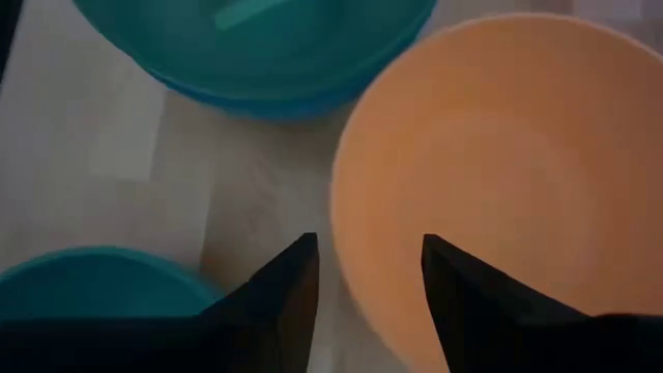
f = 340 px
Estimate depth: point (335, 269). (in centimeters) 20.4 centimetres
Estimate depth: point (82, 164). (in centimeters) 22.3 centimetres
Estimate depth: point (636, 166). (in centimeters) 17.1 centimetres
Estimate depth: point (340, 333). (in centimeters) 19.9 centimetres
